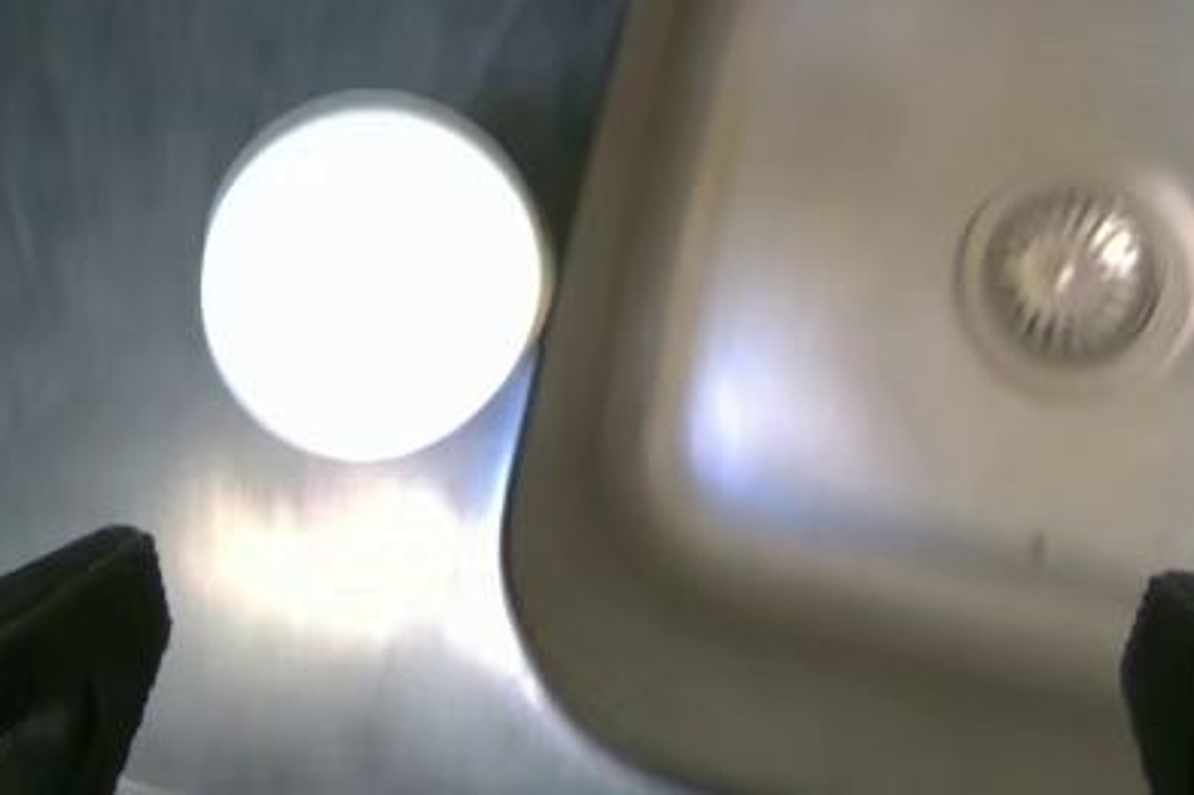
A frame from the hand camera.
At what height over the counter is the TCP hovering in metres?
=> 0.195
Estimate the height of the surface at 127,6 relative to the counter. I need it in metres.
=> 0.000
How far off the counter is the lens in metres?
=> 0.293
